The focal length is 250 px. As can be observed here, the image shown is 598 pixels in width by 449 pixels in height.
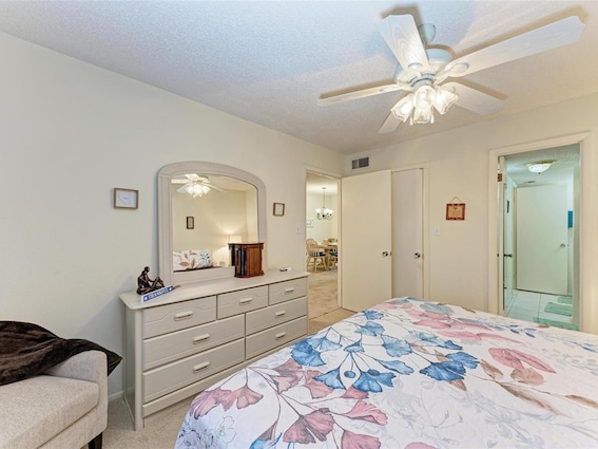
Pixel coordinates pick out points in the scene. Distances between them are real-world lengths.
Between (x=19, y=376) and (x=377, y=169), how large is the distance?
3.76 m

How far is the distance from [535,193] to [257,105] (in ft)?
18.2

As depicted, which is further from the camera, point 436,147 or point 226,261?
point 436,147

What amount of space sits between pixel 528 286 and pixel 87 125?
22.6 feet

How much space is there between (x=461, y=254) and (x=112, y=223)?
11.2 ft

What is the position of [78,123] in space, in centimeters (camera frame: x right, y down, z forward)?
(-152, -70, 184)

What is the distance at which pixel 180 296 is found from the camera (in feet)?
6.05

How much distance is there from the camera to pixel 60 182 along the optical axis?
1771 mm

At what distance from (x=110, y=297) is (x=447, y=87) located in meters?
2.74

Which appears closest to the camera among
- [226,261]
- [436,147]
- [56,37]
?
[56,37]

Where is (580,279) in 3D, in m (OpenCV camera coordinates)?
(2.53, 0.49, 2.14)

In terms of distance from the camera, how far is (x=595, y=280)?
6.75 ft

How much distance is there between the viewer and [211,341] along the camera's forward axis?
1.95 metres

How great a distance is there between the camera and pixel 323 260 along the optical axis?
7.49 m

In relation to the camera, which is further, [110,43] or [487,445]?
[110,43]

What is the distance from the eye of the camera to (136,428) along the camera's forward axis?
165 centimetres

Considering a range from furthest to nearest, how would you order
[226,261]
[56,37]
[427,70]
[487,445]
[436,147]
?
[436,147] → [226,261] → [56,37] → [427,70] → [487,445]

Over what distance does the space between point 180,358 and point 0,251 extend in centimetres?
124

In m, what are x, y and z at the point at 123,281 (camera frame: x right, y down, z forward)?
(-1.34, 0.44, 2.02)

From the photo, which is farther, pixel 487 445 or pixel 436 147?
pixel 436 147

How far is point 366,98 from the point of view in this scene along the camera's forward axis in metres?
2.23

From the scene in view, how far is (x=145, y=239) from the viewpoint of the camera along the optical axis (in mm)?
2113

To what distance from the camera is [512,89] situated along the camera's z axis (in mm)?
2015
